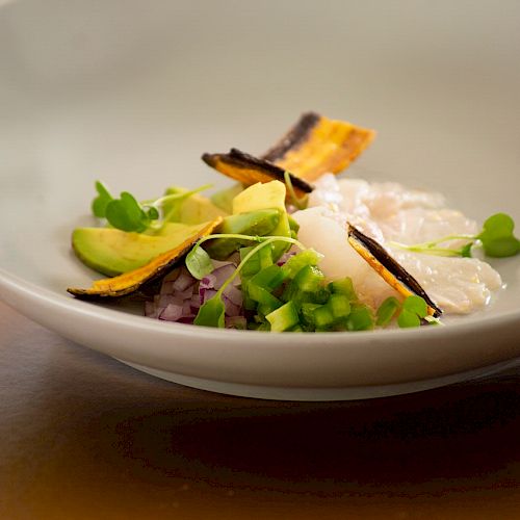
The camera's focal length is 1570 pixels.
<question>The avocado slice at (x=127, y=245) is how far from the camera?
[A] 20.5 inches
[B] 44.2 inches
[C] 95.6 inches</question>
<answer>A</answer>
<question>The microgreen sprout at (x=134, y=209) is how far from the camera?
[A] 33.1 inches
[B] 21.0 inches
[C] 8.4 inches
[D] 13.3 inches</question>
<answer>B</answer>
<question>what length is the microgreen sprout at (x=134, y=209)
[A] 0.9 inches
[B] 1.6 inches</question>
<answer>B</answer>
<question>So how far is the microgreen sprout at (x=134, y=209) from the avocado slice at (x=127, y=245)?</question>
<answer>0.7 inches</answer>
